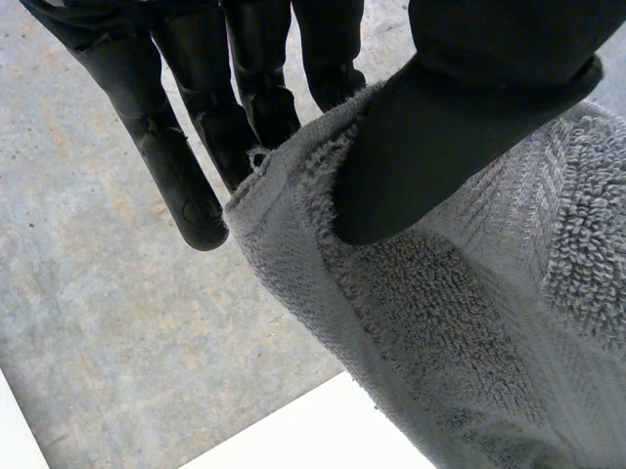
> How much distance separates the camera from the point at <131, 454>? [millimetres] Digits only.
622
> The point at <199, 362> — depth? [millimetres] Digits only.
655
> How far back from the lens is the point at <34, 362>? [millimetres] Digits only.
609
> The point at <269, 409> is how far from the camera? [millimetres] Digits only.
667
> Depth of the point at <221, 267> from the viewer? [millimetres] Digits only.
678
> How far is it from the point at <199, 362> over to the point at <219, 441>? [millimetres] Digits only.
136
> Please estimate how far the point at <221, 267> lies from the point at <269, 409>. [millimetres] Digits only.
263
